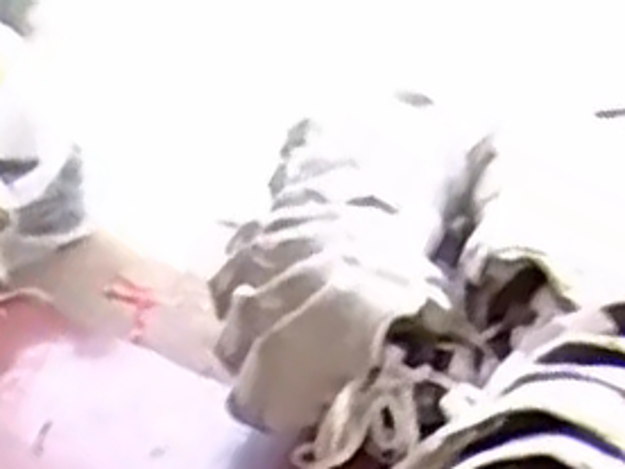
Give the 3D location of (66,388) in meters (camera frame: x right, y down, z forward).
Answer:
(-0.228, 0.144, 1.391)

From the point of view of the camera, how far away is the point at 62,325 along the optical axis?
1.52m

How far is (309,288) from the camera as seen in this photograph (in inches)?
45.66

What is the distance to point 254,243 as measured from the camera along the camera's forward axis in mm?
1236

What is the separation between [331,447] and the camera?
1169 mm

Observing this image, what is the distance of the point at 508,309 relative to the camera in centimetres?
117.3

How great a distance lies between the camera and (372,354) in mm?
1139

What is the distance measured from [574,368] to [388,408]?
0.942 feet

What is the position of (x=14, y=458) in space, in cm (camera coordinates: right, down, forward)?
(-26.7, 20.2, 134.7)

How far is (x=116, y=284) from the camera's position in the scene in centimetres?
155.2

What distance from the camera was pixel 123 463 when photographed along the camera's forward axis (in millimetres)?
1296

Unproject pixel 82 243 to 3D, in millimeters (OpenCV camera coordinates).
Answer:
(-242, 9, 1571)

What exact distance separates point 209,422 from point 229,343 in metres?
0.10

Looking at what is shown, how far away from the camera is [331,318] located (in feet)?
3.71
